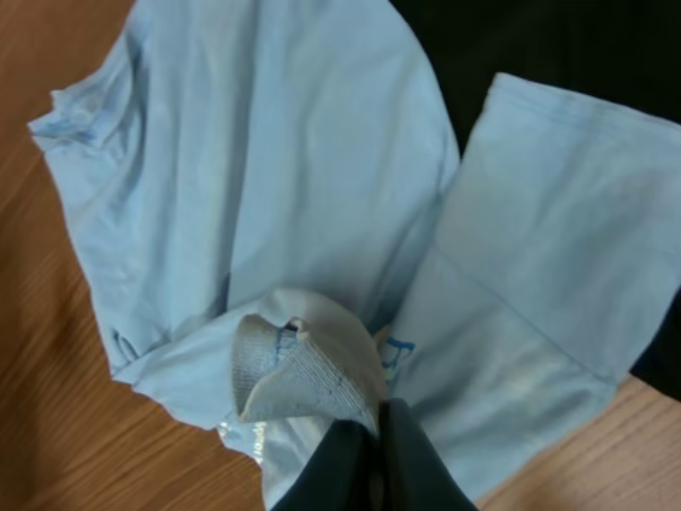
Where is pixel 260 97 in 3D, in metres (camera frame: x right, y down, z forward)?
(-0.061, -0.121, 0.357)

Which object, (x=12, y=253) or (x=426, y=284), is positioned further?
(x=12, y=253)

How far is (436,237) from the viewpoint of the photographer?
32.7 centimetres

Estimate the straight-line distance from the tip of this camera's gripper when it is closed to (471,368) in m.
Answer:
0.25

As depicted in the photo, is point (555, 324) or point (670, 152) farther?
point (555, 324)

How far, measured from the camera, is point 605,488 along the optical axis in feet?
1.04

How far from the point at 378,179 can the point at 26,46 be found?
0.33 meters

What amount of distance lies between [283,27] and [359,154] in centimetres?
11.0

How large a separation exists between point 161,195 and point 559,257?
313 mm

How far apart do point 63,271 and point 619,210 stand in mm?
451

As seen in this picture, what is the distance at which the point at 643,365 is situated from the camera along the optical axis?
29.4cm

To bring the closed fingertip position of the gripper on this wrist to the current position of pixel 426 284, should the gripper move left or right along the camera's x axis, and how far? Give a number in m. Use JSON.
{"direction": "right", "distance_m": 0.056}

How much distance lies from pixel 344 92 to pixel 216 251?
0.532 ft

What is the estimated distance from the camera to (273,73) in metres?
0.35

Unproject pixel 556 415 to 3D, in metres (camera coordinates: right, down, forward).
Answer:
(0.150, 0.111, 0.307)

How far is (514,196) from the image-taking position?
302 millimetres

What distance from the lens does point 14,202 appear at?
434 millimetres

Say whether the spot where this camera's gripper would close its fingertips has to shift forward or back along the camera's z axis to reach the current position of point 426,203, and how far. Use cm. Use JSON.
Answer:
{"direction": "forward", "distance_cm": 23.0}

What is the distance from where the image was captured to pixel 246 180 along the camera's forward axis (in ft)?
1.21

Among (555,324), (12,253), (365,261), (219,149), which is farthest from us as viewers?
(12,253)

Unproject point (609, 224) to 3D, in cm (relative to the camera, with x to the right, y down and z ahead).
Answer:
(17.2, -2.0, 28.1)

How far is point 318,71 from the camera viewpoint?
339 millimetres

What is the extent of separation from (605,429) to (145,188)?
401 mm

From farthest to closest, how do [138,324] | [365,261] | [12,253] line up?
1. [12,253]
2. [138,324]
3. [365,261]

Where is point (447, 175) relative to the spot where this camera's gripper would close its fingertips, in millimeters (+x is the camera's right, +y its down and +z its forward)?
(68, -90, 220)

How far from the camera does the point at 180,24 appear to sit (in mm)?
370

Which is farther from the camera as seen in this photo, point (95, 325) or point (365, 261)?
point (95, 325)
